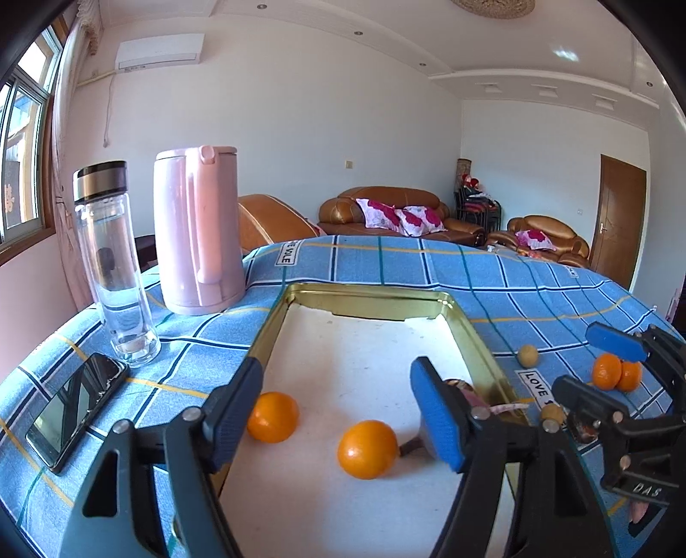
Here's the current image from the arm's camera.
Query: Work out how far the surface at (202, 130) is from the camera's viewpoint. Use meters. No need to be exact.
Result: 1.75 m.
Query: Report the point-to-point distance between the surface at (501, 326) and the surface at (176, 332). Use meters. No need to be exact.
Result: 0.44 m.
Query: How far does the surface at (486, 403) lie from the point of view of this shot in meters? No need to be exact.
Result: 0.18 m.
